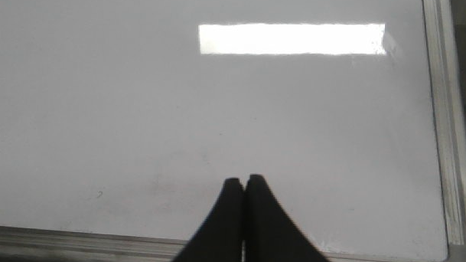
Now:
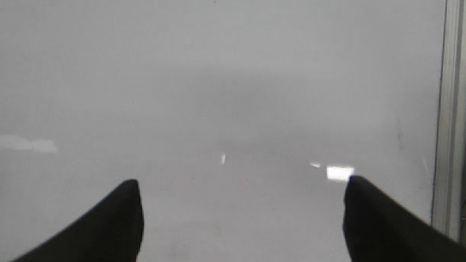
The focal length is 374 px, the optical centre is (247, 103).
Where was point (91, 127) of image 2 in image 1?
[76, 64]
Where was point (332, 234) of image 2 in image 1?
[331, 156]
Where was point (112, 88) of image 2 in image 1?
[100, 27]
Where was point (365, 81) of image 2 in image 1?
[350, 7]
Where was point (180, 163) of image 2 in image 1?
[166, 94]
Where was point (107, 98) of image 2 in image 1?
[94, 37]
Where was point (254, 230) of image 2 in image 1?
[246, 157]
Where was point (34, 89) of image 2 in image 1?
[21, 33]
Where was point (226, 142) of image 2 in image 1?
[214, 71]
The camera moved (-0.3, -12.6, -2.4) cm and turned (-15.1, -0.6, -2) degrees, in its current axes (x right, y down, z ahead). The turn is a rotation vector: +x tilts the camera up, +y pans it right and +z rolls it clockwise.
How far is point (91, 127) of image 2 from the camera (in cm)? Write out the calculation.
Same point in image 1: (76, 64)
Lens distortion: small
With the camera's turn undone = (76, 64) rotated by (15.1, 0.6, 2) degrees = (73, -47)
Shift in y = -47 - 127 = -174 px
Pixels from centre = -47 - 103 = -150 px
Depth = (focal length × move down - pixels from centre × move ahead) / shift = (374 × (-12.6) - (-150) × (-2.4)) / (-174) = (-4712.4 - 360) / (-174) = -5072.4 / (-174) = 29.2 cm
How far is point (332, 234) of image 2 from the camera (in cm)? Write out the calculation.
Same point in image 1: (331, 156)
Lens distortion: small
With the camera's turn undone = (331, 156) rotated by (15.1, 0.6, 2) degrees = (335, 60)
Shift in y = 60 - 234 = -174 px
Pixels from centre = 60 - 103 = -43 px
Depth = (focal length × move down - pixels from centre × move ahead) / shift = (374 × (-12.6) - (-43) × (-2.4)) / (-174) = (-4712.4 - 103.2) / (-174) = -4815.6 / (-174) = 27.7 cm
